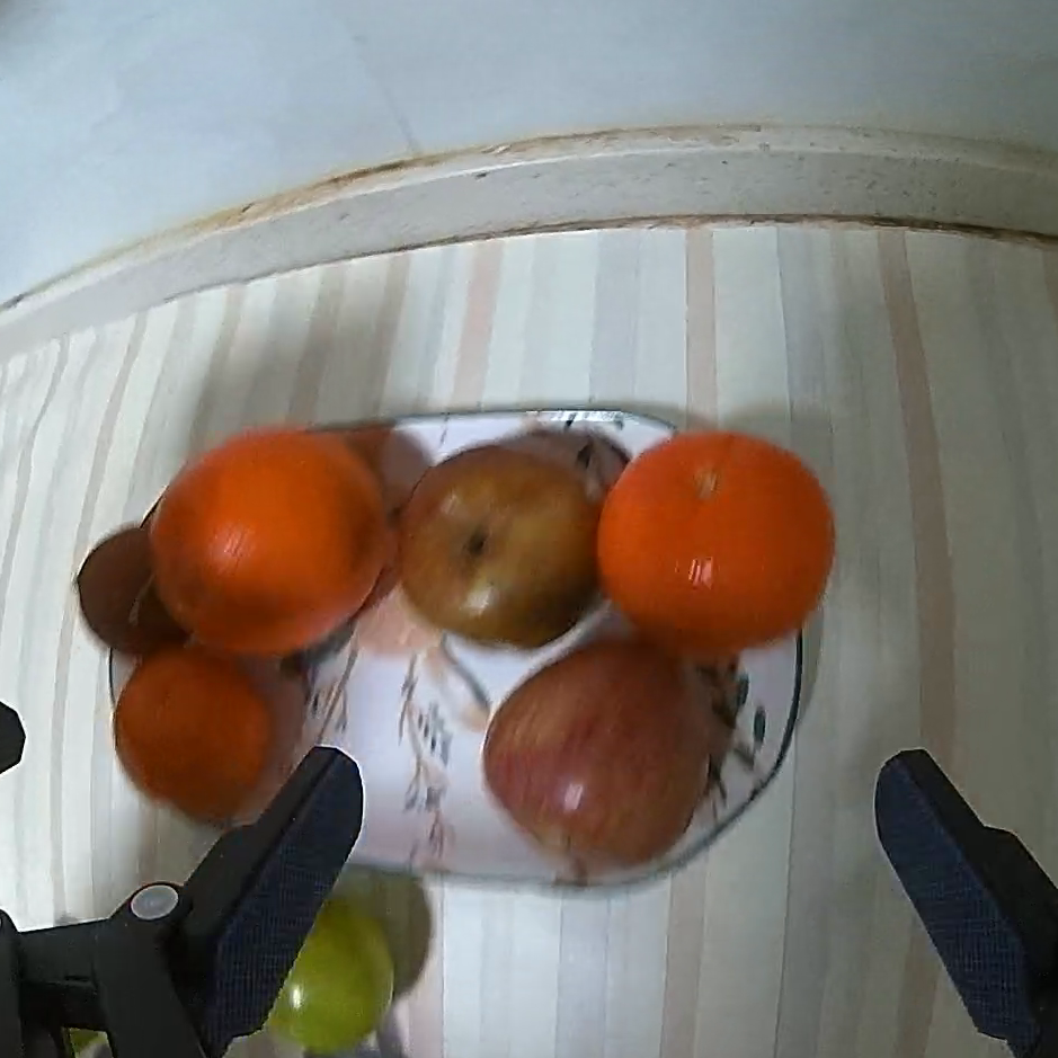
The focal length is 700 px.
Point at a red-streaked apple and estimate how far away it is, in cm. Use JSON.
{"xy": [599, 767], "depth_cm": 16.2}
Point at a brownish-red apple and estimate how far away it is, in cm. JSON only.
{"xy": [501, 542], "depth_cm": 18.6}
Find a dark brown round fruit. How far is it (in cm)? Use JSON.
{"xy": [117, 594], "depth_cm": 20.2}
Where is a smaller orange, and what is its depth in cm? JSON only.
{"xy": [193, 728], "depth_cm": 19.8}
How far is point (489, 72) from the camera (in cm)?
21.1
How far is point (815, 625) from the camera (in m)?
0.23
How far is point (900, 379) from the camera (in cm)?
24.7
